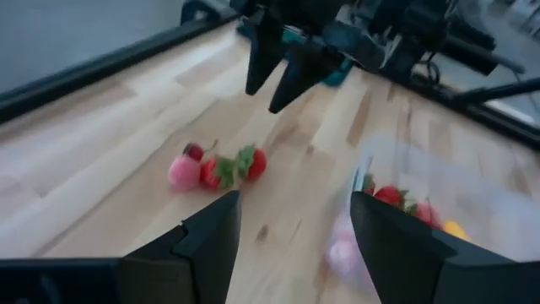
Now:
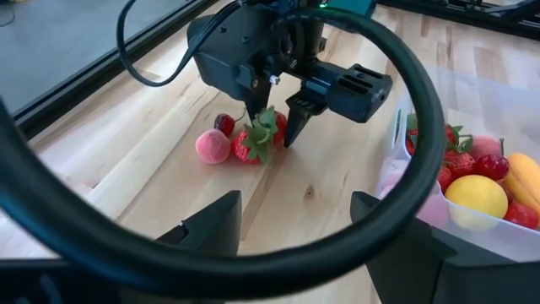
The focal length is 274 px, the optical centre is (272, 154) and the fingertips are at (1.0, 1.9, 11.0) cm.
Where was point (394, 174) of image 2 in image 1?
[346, 230]
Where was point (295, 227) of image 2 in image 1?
[243, 265]
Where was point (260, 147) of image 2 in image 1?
[229, 176]
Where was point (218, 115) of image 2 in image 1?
[189, 143]
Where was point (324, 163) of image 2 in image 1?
[281, 206]
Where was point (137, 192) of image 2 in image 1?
[90, 208]
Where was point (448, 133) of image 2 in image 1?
[395, 197]
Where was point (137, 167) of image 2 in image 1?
[96, 181]
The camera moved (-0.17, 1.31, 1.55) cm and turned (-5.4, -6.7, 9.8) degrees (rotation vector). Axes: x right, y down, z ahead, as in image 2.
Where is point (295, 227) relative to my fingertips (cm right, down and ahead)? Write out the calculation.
In image 1: (243, 265)
Lens distortion: small
Corrected for the turn = (243, 265) rotated by (5.4, 6.7, -9.8) degrees = (292, 236)
Parallax in y = 236 - 227 = 9 px, too small to triangulate
Estimated depth ≈ 23.3 cm
Right of the camera = (x - centre x) * depth / focal length = (295 - 272) * 23.3 / 274 = 2.0 cm
Down from the camera = (y - centre y) * depth / focal length = (227 - 154) * 23.3 / 274 = 6.2 cm
From the fingertips = (right, down, depth) - fingertips = (2.0, 6.2, 23.3) - (1.0, 1.9, 11.0) = (1.0, 4.3, 12.3) cm
Between the fingers? no
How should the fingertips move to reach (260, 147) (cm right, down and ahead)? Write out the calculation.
In image 1: (229, 176)
Lens distortion: small
Corrected for the turn = (229, 176) rotated by (5.4, 6.7, -9.8) degrees = (263, 154)
Parallax in y = 154 - 147 = 7 px, too small to triangulate
Estimated depth ≈ 26.4 cm
Right of the camera = (x - centre x) * depth / focal length = (260 - 272) * 26.4 / 274 = -1.2 cm
Down from the camera = (y - centre y) * depth / focal length = (147 - 154) * 26.4 / 274 = -0.7 cm
From the fingertips = (right, down, depth) - fingertips = (-1.2, -0.7, 26.4) - (1.0, 1.9, 11.0) = (-2.2, -2.6, 15.4) cm
Between the fingers? no
